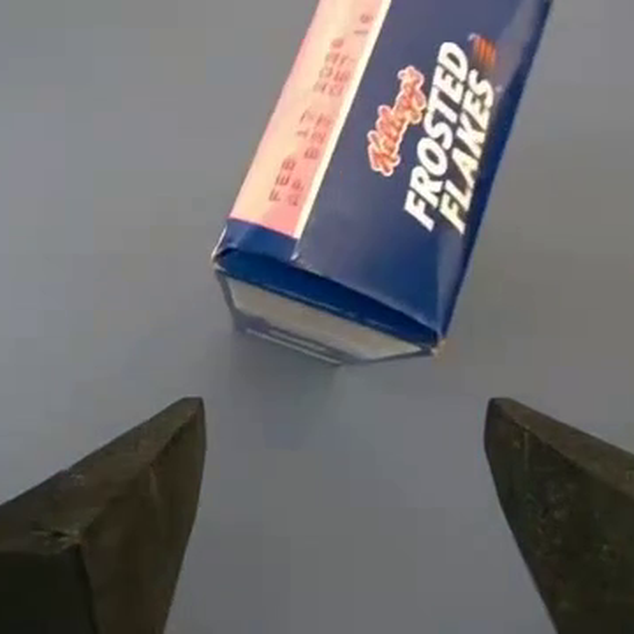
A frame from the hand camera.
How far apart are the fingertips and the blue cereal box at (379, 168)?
4.7 cm

